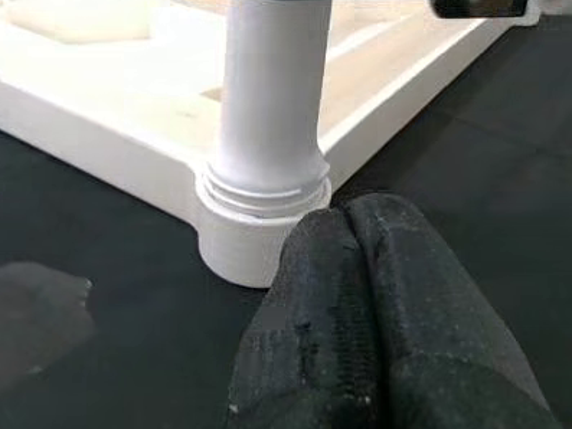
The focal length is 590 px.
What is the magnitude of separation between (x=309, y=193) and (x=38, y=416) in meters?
0.106

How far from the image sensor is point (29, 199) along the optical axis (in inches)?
10.01

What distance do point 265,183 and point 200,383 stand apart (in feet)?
0.217

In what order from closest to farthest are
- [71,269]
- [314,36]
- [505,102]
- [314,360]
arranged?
[314,360] < [314,36] < [71,269] < [505,102]

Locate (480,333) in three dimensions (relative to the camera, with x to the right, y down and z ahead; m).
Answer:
(0.021, 0.013, 0.063)

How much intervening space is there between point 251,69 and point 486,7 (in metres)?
0.071

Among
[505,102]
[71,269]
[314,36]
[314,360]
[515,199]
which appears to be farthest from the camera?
[505,102]

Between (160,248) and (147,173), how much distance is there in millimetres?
32

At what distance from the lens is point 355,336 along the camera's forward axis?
6.5 cm

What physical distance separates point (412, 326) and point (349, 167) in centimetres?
21.6

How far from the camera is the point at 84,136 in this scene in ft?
0.838

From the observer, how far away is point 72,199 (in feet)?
0.836

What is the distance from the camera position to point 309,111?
0.192 m

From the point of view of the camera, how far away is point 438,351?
0.199ft

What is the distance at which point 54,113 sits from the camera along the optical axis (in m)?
0.261

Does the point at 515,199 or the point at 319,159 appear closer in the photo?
the point at 319,159

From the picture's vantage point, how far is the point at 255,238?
202 mm

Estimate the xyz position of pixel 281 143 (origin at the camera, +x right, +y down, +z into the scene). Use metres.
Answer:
(-0.001, -0.024, 0.193)

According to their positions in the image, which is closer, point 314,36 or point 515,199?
point 314,36

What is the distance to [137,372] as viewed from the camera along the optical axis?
7.32 inches

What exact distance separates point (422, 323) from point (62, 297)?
0.175 metres

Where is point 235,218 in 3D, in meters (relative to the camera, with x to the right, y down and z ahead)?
(-0.017, 0.001, 0.199)
